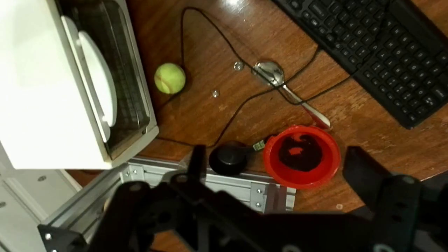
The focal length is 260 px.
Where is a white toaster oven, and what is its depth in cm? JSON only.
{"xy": [35, 88], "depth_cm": 40.9}
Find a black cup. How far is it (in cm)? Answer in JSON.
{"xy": [229, 157], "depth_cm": 61.0}
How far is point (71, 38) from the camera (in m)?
0.365
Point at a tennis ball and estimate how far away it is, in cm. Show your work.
Pixel: (170, 78)
Opposite edges: (155, 72), (184, 84)
Span in the image = √((184 − 155)² + (84 − 72)²) = 31 px
Physical span ≈ 6.2 cm
Depth = focal length × physical span ÷ span in the image = 260 × 6.2 ÷ 31 = 52.0 cm
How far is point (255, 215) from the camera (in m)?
0.086
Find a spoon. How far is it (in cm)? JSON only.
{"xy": [274, 70], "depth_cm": 49.9}
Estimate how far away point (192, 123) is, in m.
0.601
